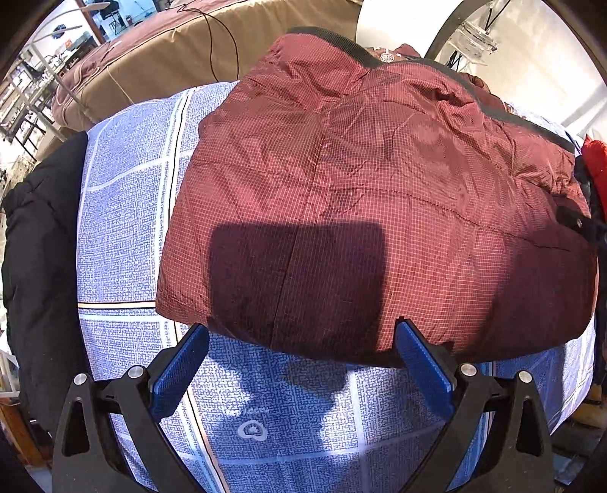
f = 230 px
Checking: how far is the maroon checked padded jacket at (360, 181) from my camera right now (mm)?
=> 121 mm.
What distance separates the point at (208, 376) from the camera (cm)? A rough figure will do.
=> 17 cm.
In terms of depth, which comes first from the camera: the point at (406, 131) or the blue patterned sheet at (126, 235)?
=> The point at (406, 131).
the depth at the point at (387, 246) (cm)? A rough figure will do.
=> 11 cm.
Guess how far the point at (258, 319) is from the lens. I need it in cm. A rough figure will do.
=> 12 cm.
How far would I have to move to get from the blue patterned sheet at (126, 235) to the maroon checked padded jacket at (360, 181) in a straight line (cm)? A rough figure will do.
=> 23 cm.
